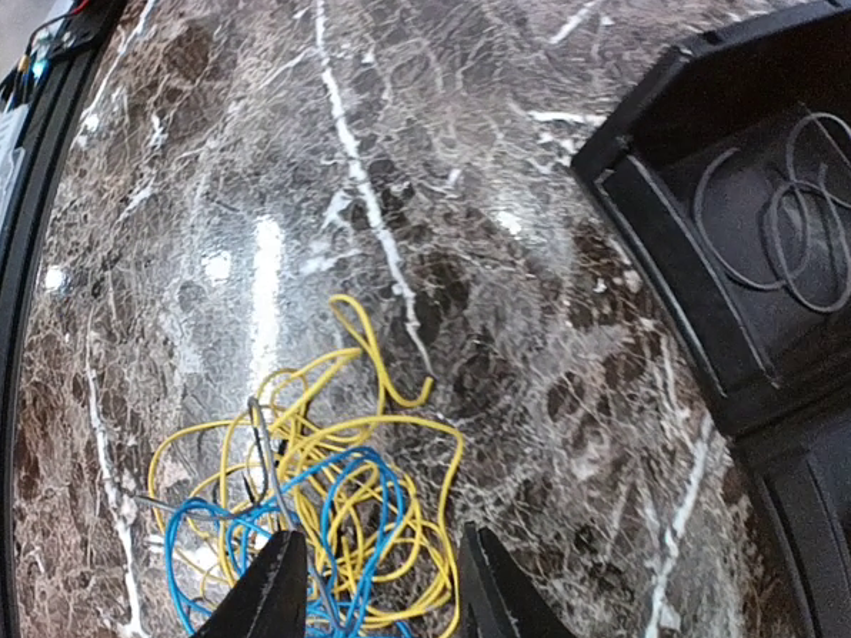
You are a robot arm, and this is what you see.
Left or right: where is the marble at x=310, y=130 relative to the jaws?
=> From what I can see, left.
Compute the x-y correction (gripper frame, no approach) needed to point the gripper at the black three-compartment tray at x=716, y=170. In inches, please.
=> The gripper should go 6.2 inches right and 2.5 inches up.
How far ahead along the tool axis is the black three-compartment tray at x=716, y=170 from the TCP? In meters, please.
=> 0.135 meters from the fingertips.
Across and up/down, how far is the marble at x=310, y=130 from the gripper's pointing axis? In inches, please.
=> To line the gripper up with the marble at x=310, y=130 in its own frame, it should move 1.5 inches left and 2.5 inches up.
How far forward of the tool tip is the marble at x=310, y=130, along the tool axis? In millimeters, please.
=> Looks like 194 millimeters.
